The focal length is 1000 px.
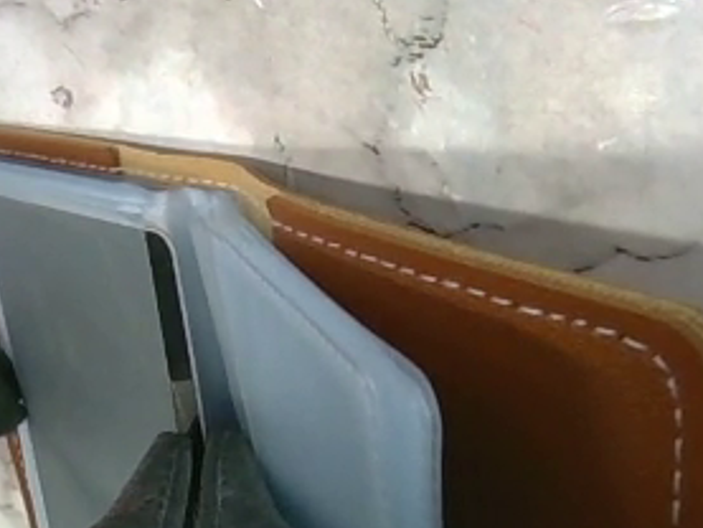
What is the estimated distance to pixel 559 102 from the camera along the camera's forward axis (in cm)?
10.0

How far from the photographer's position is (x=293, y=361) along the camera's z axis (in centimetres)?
11.3

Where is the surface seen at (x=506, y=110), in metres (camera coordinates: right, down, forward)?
(0.016, -0.015, 0.105)

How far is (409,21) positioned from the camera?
0.109m

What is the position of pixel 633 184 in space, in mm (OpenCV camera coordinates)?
(26, -7, 98)

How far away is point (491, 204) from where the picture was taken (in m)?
0.110

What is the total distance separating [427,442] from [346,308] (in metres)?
0.025

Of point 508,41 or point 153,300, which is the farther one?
point 153,300

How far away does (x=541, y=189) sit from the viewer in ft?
0.345

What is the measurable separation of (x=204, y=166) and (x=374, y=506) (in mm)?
56

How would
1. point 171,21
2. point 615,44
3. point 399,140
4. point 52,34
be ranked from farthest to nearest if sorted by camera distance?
1. point 52,34
2. point 171,21
3. point 399,140
4. point 615,44

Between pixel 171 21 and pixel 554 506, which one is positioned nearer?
pixel 554 506

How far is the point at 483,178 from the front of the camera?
110mm

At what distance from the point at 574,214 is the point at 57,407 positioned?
10.8 centimetres

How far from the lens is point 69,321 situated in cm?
16.1

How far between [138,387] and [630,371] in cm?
8.1

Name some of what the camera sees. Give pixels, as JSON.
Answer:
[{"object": "pale clear pocket", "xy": [315, 407]}]

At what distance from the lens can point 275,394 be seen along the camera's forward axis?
12.0cm
